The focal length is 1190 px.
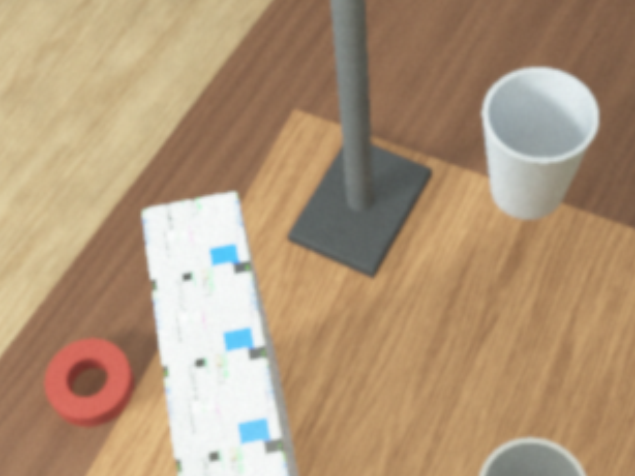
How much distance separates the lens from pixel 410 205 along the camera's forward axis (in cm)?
95.5

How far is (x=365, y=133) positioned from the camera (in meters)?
0.859

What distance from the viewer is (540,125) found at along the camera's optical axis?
94.5 centimetres

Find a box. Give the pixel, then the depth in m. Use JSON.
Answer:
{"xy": [230, 417], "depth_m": 0.619}

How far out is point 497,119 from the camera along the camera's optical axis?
36.27 inches

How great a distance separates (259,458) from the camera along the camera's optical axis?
608 mm

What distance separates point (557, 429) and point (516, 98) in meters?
0.254

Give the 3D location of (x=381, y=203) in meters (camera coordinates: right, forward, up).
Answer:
(0.052, 0.956, 0.028)

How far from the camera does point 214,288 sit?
656 mm

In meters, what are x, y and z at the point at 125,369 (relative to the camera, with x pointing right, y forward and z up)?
(-0.145, 0.896, -0.099)

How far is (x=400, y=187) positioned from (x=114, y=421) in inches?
11.46

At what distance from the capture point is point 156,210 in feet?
2.242

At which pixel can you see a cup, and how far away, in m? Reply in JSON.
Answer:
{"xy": [540, 131], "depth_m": 0.951}

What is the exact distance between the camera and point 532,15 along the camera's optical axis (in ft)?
3.471

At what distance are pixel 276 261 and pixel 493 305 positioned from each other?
176mm
